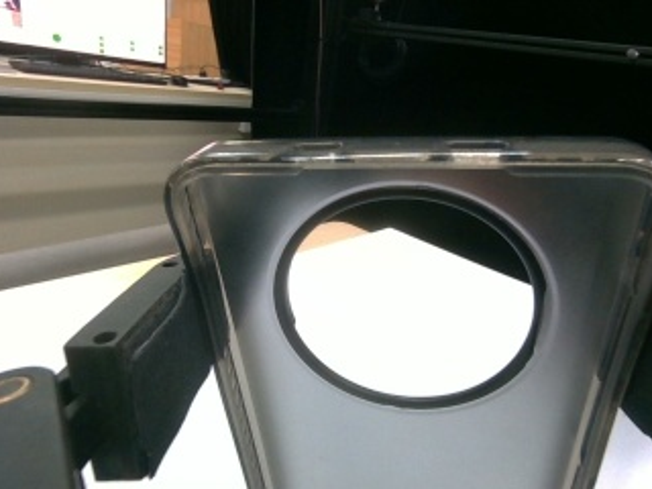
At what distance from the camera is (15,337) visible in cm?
33.6

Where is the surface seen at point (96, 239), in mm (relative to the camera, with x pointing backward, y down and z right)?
(-1652, -18, -830)

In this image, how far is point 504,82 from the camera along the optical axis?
1.24 meters

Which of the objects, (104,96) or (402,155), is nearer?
(402,155)

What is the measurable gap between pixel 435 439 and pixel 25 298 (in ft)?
1.36

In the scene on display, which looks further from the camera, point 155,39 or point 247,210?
point 155,39

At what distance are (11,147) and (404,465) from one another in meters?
1.50

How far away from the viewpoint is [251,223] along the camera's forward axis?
2.89 inches

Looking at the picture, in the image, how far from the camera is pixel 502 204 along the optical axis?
66mm

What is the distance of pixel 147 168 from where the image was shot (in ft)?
5.19

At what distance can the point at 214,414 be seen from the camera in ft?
0.94

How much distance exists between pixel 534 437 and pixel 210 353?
6.3 centimetres

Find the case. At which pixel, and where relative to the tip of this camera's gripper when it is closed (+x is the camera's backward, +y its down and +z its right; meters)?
(422, 408), offset (0.030, 0.024, 0.000)

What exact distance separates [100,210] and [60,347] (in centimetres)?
131.6

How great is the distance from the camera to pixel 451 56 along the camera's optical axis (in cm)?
133.4

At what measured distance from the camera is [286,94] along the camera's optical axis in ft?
4.77

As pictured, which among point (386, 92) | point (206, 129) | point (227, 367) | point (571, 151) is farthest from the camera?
point (206, 129)

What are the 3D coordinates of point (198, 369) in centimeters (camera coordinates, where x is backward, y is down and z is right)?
(-8.4, 2.3, -2.4)
